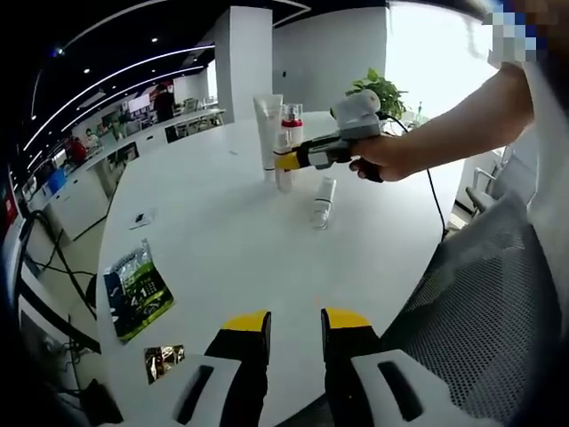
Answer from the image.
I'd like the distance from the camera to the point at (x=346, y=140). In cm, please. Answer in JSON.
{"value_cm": 26.0}

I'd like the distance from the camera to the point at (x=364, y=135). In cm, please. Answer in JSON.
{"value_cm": 24.8}

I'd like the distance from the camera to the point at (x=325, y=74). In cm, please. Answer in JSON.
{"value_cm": 220.6}

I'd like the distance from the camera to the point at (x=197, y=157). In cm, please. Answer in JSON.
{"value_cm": 54.7}

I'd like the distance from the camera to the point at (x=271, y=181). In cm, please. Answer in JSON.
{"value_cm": 39.0}

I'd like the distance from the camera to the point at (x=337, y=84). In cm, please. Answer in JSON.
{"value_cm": 220.4}

